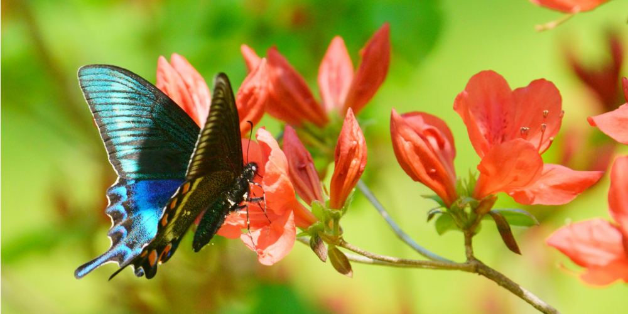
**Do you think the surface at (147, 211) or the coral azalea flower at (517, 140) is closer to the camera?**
coral azalea flower at (517, 140)

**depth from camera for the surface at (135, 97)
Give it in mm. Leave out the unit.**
253

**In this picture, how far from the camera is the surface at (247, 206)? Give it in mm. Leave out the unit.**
241

